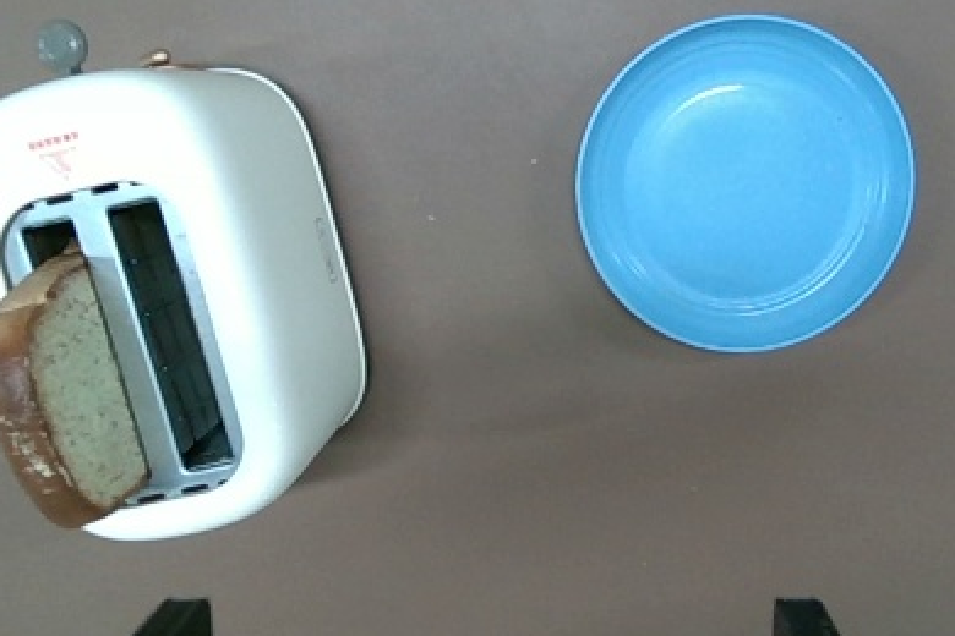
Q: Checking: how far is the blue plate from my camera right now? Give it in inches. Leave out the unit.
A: 22.7
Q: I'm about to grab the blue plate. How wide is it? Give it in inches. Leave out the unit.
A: 7.9
